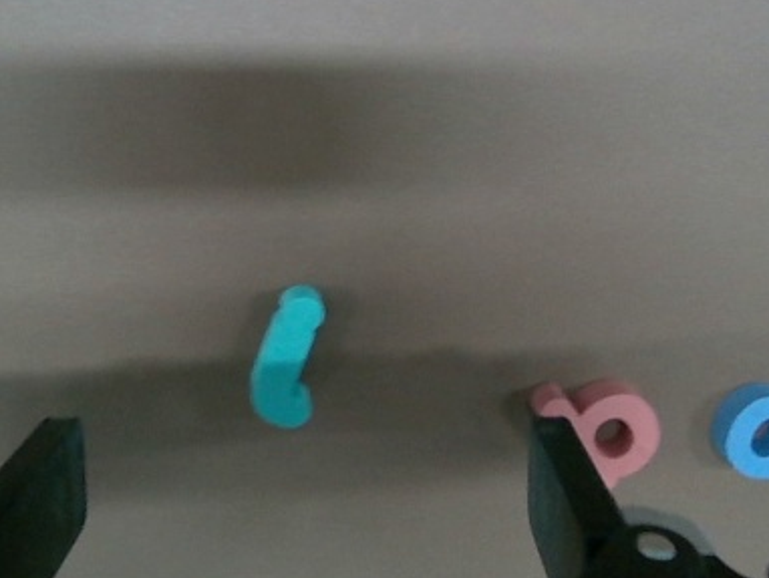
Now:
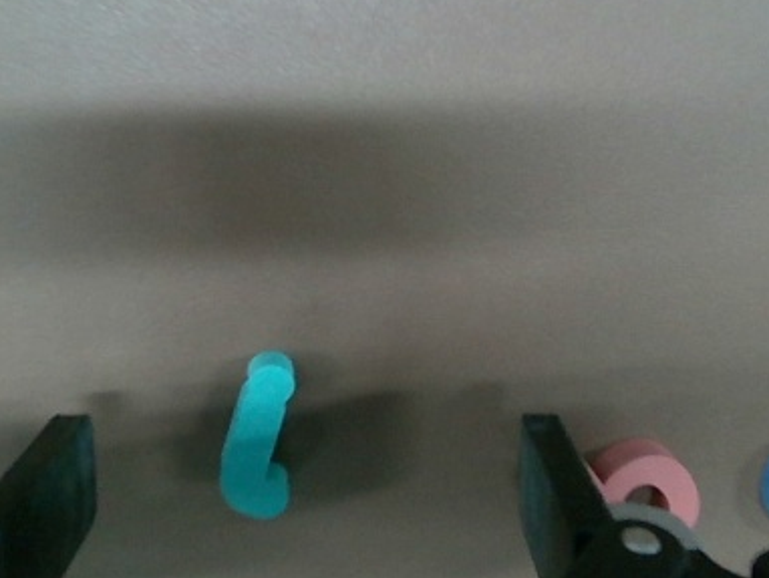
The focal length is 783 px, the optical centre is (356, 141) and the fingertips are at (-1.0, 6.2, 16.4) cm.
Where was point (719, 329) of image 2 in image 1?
[689, 289]
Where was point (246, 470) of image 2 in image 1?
[274, 388]
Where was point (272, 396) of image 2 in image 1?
[301, 324]
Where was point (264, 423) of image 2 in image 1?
[293, 348]
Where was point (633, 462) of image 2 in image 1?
[605, 399]
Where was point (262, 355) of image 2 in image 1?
[292, 288]
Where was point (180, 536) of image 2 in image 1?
[211, 441]
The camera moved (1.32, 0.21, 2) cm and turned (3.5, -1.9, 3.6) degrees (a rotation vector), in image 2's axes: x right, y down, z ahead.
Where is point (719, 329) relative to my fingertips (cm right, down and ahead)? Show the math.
Same point in image 1: (689, 289)
Lens distortion: small
Without the rotation = (689, 289) rotated by (-3.5, 1.9, -3.6) degrees = (735, 319)
Parallax in x = 735 - 719 = 16 px
Pixels from centre = 735 - 356 = 379 px
Depth = (focal length * move right - pixels from centre * move ahead) / parallax = (783 * 1.32 - 379 * 2) / 16 = (1033.56 - 758) / 16 = 275.56 / 16 = 17.2 cm
Right of the camera = (x - centre x) * depth / focal length = (719 - 356) * 17.2 / 783 = 8.0 cm
Down from the camera = (y - centre y) * depth / focal length = (329 - 141) * 17.2 / 783 = 4.1 cm
From the fingertips = (right, down, depth) - fingertips = (8.0, 4.1, 17.2) - (-1.0, 6.2, 16.4) = (9.0, -2.1, 0.8) cm
Would closing now pinch that exact spot? no
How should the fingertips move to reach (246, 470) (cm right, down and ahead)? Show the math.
Same point in image 1: (274, 388)
Lens distortion: small
Without the rotation = (274, 388) rotated by (-3.5, 1.9, -3.6) degrees = (316, 445)
Parallax in x = 316 - 246 = 70 px
Pixels from centre = 316 - 356 = -40 px
Depth = (focal length * move right - pixels from centre * move ahead) / parallax = (783 * 1.32 - (-40) * 2) / 70 = (1033.56 - (-80)) / 70 = 1113.56 / 70 = 15.9 cm
Right of the camera = (x - centre x) * depth / focal length = (246 - 356) * 15.9 / 783 = -2.2 cm
Down from the camera = (y - centre y) * depth / focal length = (470 - 141) * 15.9 / 783 = 6.7 cm
From the fingertips = (right, down, depth) - fingertips = (-2.2, 6.7, 15.9) - (-1.0, 6.2, 16.4) = (-1.2, 0.5, -0.5) cm
Would closing now pinch that exact spot? yes
